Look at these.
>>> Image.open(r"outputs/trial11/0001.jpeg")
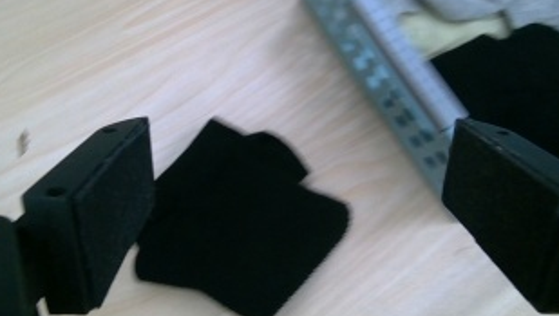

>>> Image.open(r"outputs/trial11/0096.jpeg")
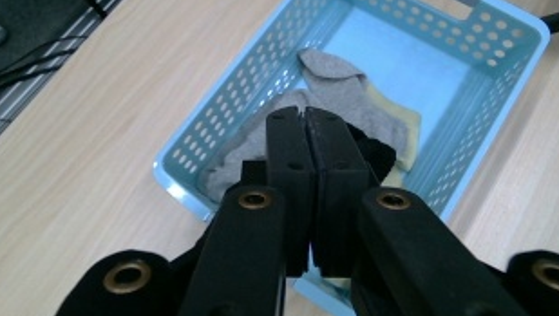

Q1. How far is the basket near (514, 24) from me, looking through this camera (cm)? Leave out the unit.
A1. 33.9

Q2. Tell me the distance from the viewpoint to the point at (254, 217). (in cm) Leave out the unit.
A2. 7.2

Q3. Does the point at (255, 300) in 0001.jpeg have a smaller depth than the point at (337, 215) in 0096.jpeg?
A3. Nope

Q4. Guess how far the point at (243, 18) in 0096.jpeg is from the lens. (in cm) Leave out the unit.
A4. 45.0

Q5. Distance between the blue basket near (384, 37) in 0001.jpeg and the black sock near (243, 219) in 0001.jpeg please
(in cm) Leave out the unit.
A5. 13.0

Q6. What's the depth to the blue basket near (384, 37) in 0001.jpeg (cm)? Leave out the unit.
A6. 18.7

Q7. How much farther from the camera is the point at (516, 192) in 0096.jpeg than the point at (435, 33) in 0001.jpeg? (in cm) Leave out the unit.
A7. 9.8

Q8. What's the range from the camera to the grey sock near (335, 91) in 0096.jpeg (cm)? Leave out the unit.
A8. 39.9

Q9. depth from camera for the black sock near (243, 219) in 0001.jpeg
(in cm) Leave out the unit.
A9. 23.8

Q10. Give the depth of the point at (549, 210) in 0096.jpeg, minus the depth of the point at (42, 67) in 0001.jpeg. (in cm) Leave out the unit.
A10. 11.5

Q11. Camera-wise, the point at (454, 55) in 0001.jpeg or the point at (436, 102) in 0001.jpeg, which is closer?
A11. point at (436, 102) in 0001.jpeg

